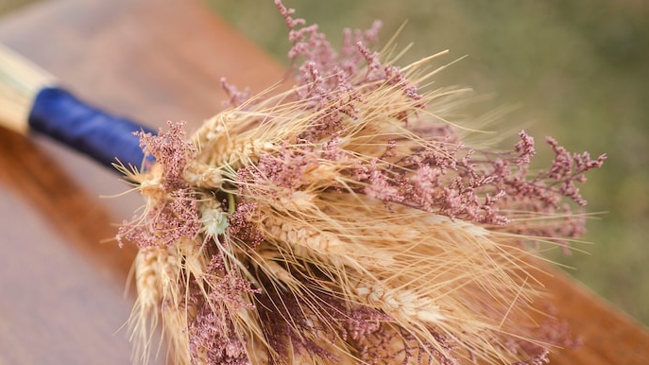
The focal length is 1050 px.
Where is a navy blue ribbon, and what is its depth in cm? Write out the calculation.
Location: (87, 128)
Opposite edges: (33, 104), (152, 159)
Size in the image = √((152 − 33)² + (159 − 104)²) = 131 px
Actual size ≈ 8.5 cm
Depth = focal length × actual size / size in the image = 1050 × 8.5 / 131 = 68.1 cm
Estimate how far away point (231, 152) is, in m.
0.53
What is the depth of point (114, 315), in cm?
62.9
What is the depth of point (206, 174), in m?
0.53
